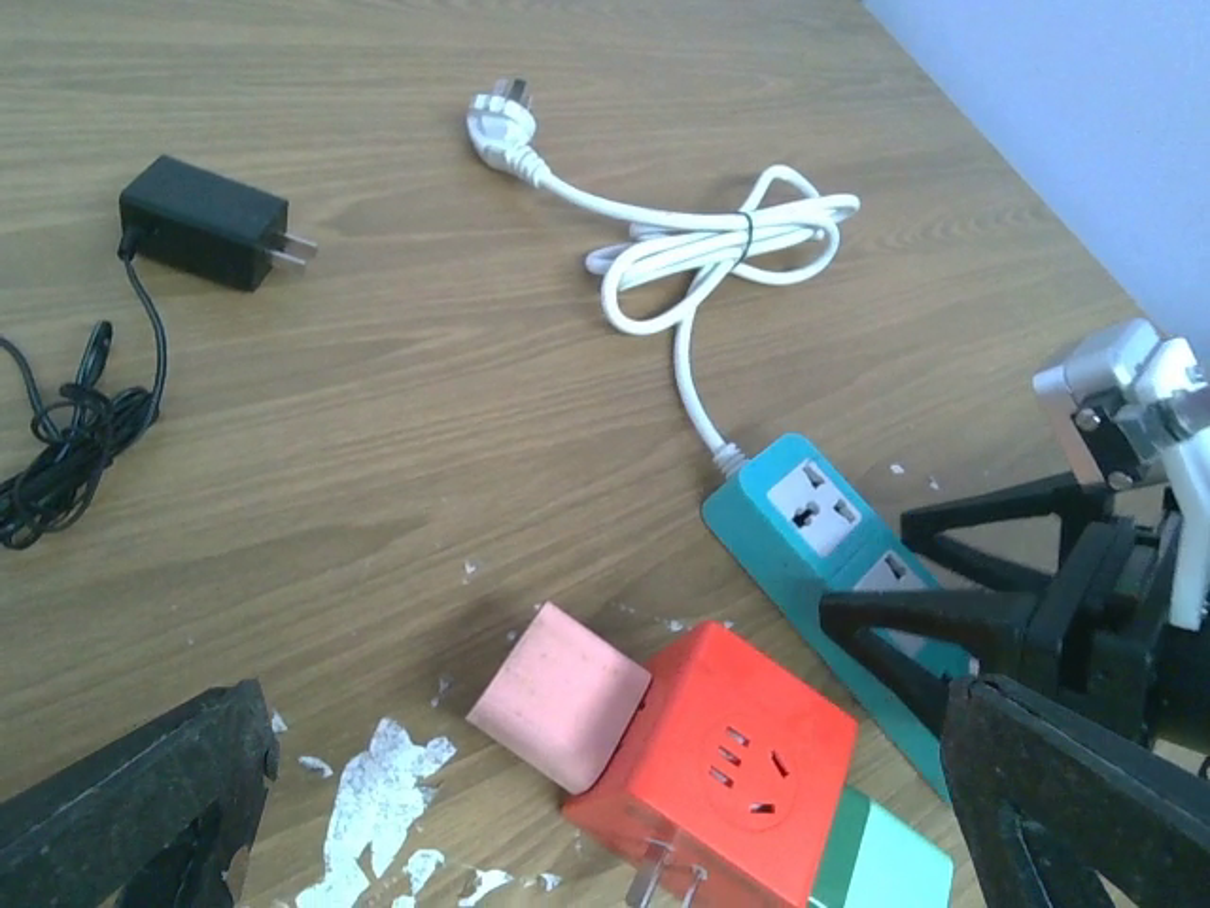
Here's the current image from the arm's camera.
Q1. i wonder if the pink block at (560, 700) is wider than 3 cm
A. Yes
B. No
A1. A. Yes

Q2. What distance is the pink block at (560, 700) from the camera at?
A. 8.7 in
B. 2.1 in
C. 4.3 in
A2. A. 8.7 in

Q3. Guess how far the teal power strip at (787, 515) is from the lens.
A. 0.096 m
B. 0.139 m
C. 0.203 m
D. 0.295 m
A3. D. 0.295 m

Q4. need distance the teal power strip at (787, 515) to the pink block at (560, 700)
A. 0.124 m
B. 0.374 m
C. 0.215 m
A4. A. 0.124 m

